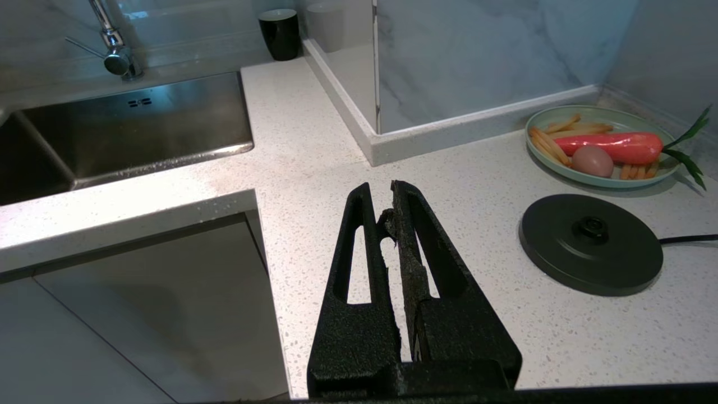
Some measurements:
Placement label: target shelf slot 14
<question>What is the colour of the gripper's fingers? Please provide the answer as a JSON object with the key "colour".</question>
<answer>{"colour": "black"}</answer>
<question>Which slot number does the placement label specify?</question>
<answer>The placement label specifies slot 14.</answer>
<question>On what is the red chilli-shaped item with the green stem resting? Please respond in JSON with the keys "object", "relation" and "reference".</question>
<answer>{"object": "red chilli-shaped item", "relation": "on", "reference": "plate"}</answer>
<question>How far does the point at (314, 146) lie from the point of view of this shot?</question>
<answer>23 inches</answer>
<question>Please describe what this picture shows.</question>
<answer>The picture shows a black gripper above a speckled white kitchen counter, with a sink and a dark cup to the left and a plate of food-like items and a round black base with a cord to the right.</answer>
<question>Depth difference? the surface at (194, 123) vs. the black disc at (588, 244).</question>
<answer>21 inches</answer>
